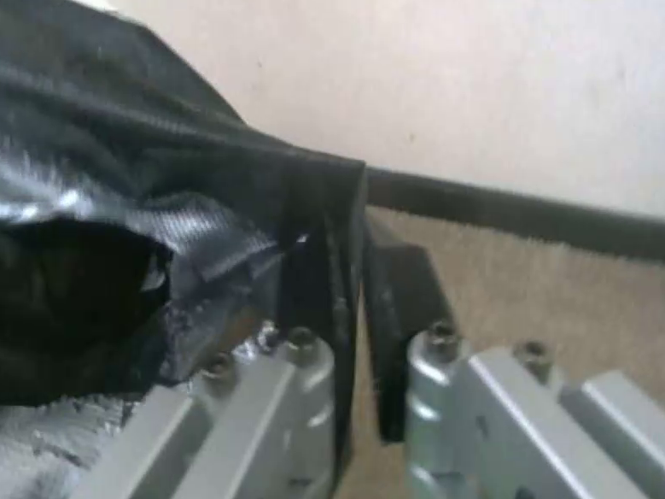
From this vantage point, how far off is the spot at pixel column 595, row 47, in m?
Around 0.422m
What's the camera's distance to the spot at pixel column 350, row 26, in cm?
Around 46.5cm
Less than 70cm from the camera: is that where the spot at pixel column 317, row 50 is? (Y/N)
Y
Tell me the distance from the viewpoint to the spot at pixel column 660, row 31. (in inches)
Around 15.7in
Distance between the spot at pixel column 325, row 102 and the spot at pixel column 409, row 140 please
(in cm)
Around 11.8cm
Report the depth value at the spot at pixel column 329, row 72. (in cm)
Around 51.3cm
